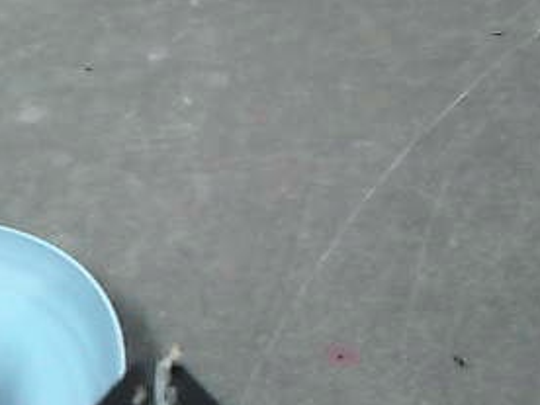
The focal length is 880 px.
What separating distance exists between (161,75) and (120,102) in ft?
0.114

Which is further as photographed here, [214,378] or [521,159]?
[521,159]

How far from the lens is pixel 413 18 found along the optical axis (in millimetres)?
515

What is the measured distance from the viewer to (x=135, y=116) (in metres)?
0.448

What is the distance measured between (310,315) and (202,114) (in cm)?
16.0

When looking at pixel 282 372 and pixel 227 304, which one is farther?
pixel 227 304

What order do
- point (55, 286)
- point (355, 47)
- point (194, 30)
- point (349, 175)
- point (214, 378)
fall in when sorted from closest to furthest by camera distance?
point (214, 378)
point (55, 286)
point (349, 175)
point (355, 47)
point (194, 30)

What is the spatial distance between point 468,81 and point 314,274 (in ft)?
0.539

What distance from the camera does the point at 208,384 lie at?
0.290 meters

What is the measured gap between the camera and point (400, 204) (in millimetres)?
366

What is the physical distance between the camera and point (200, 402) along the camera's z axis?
0.111 m

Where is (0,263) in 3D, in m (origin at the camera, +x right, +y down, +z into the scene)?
(-0.102, 0.023, 0.326)

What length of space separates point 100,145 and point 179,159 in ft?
0.145

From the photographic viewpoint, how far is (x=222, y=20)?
1.776 feet

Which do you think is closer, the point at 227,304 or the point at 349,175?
the point at 227,304

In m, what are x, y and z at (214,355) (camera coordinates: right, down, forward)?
(-0.019, 0.052, 0.302)

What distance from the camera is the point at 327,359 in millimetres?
297

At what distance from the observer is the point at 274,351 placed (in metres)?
0.301

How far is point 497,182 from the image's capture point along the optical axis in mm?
373

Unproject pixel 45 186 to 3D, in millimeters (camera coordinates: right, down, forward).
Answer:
(-103, -7, 398)

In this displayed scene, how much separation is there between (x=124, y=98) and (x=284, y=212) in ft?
0.463

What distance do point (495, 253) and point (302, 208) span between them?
0.078 meters

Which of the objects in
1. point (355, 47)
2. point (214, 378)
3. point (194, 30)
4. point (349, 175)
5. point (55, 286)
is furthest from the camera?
point (194, 30)
